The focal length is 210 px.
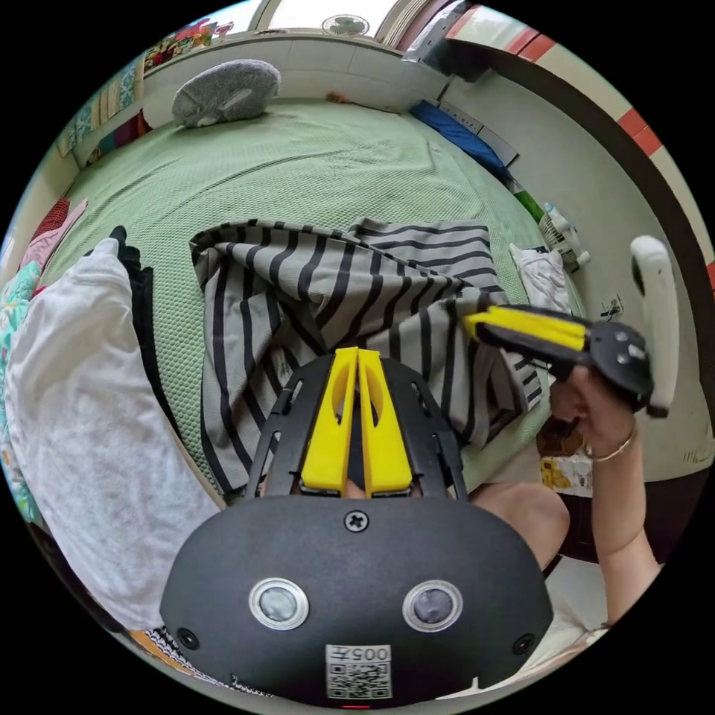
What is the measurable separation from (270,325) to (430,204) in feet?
1.655

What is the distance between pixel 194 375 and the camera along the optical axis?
0.743 feet

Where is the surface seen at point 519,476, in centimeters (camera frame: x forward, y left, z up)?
(105.1, -109.4, -77.9)

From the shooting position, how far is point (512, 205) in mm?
655

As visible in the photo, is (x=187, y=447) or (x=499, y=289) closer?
(x=187, y=447)

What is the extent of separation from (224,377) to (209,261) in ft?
0.561

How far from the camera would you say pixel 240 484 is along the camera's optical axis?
0.215 meters

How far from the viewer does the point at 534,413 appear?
1.249ft

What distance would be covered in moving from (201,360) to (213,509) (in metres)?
0.186

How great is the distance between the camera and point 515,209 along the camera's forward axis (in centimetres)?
65.1

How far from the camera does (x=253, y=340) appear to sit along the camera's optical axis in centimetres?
23.3

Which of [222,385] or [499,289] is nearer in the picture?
[222,385]

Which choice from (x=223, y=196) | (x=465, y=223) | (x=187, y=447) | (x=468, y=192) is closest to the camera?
(x=187, y=447)

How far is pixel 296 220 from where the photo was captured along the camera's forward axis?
313mm

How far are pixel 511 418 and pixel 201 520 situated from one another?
0.517m

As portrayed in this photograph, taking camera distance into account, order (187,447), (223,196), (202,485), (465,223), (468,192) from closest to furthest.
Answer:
1. (202,485)
2. (187,447)
3. (223,196)
4. (465,223)
5. (468,192)

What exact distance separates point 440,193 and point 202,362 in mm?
707

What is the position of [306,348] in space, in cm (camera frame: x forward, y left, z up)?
(27.0, 7.1, 1.9)

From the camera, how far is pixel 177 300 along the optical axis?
23.1 centimetres

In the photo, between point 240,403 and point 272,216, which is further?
point 272,216

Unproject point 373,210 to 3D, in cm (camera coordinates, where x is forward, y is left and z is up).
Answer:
(37.1, -2.8, 32.0)

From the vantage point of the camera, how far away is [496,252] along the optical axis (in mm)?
452

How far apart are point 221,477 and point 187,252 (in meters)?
0.351
